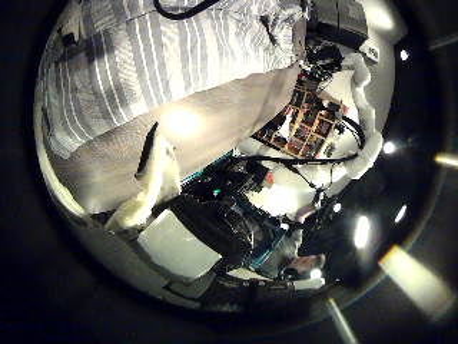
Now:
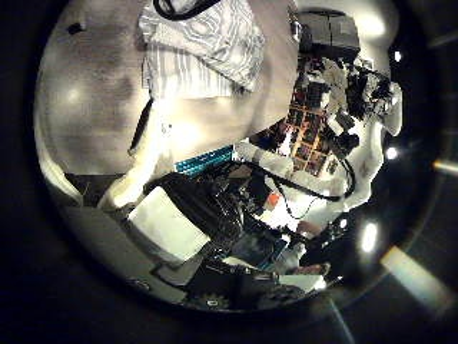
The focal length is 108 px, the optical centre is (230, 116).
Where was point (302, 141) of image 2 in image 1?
[302, 122]
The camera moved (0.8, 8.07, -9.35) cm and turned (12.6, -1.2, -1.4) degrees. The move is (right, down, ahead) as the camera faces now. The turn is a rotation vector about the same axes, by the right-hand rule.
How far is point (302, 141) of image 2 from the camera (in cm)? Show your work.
Match in image 1: (302, 122)
Lens distortion: too large to triangulate
Estimated depth ~ 208.5 cm
